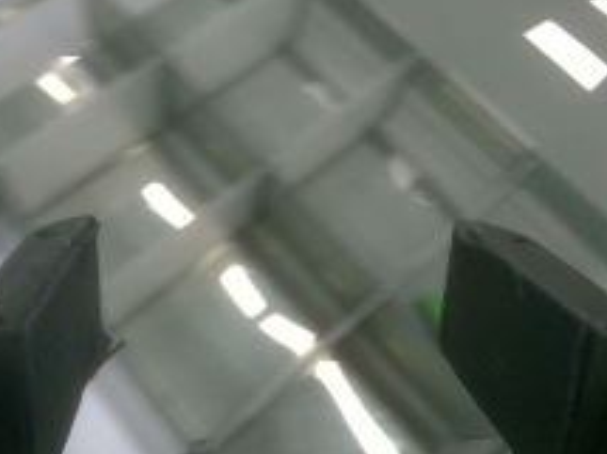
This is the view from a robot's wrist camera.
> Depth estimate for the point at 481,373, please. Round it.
9 cm
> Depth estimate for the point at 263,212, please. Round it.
21 cm
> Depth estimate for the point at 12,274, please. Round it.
7 cm
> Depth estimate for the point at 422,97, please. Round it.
22 cm
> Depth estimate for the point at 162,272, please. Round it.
18 cm
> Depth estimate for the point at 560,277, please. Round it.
8 cm
